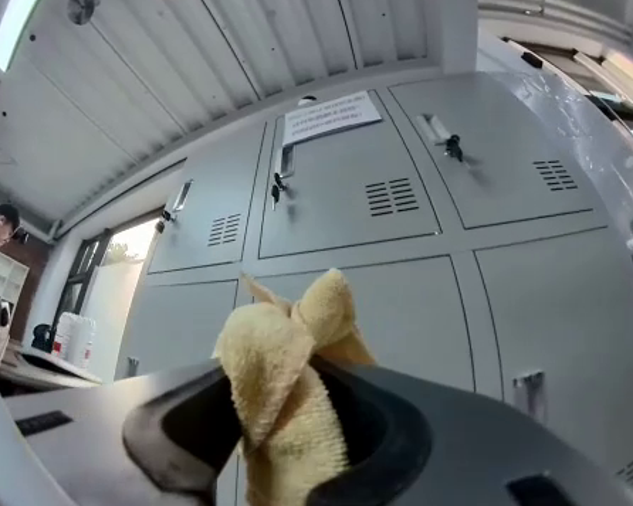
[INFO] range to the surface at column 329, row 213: 321mm
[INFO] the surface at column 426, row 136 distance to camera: 342mm
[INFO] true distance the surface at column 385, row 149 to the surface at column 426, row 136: 82mm
